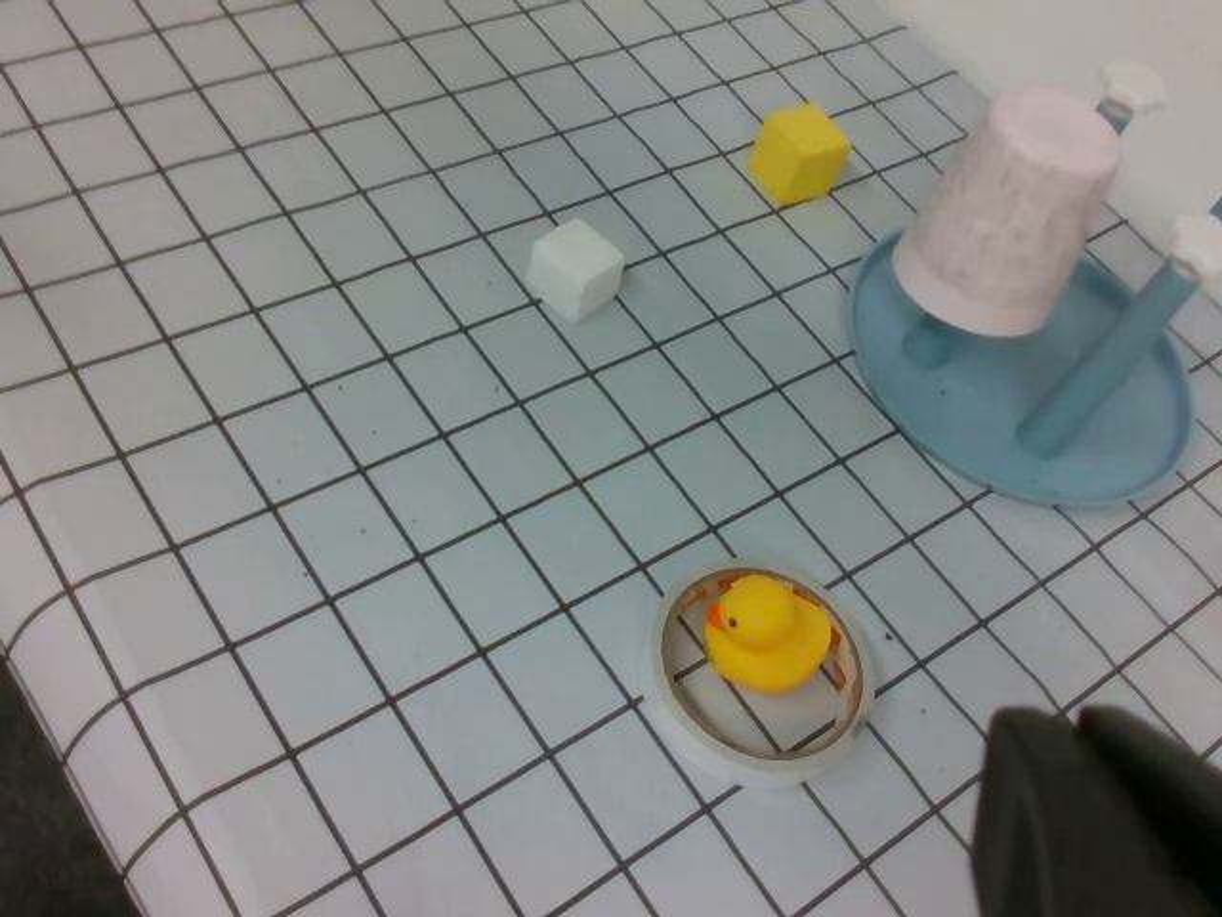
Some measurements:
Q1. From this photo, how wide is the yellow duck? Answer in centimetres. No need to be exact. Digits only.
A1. 5

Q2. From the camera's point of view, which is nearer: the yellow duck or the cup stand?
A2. yellow duck

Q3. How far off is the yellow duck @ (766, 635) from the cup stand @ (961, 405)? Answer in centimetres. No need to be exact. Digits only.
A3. 20

